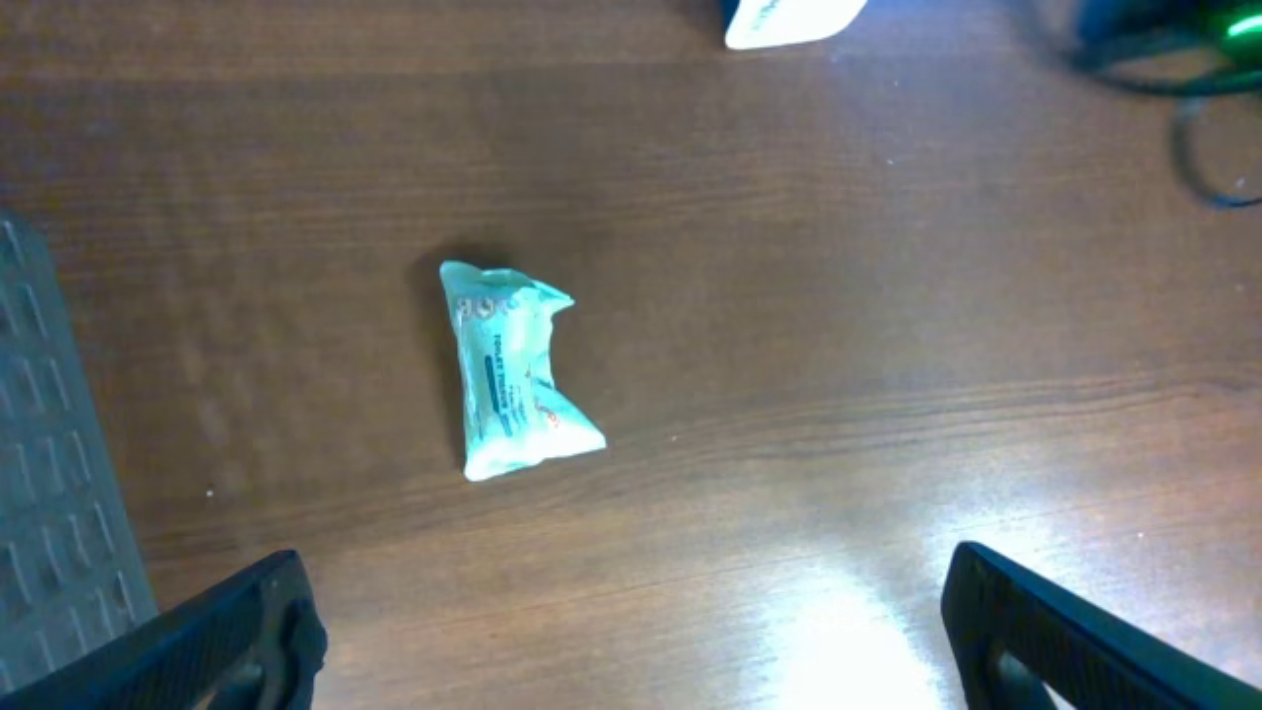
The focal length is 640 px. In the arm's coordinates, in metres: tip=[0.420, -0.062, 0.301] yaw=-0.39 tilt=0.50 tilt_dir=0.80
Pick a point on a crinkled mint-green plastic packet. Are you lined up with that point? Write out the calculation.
Crinkled mint-green plastic packet: at (527, 426)
Going straight down, the gripper lands at: (535, 418)
Error right in the image ≈ -0.004 m
Error up in the image ≈ -0.005 m
Image right, in the arm's axes = (cos(yaw), sin(yaw)) = (cos(-0.39), sin(-0.39)) = (0.925, -0.380)
Image up, in the arm's axes = (-sin(yaw), cos(yaw)) = (0.380, 0.925)
Move = error right × image right + error up × image up = -0.004 × (0.925, -0.380) + (-0.005) × (0.380, 0.925) = (-0.006, -0.003) m
New position = tip + move = (0.420, -0.062) + (-0.006, -0.003) = (0.414, -0.065) m
Length of the move = √((-0.006)² + (-0.003)²) = 0.007 m
Lined up (within 0.02 m)? 0.007 < 0.02, so yes
